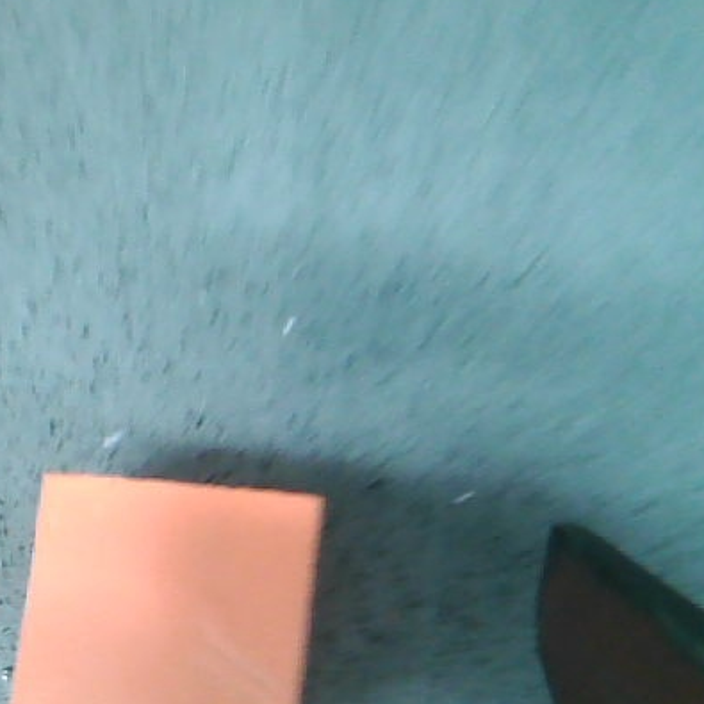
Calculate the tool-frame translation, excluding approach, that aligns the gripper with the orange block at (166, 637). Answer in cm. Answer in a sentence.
Move the gripper 2.2cm to the left and 4.3cm down.
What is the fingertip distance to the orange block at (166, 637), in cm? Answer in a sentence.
The gap is 6.7cm.
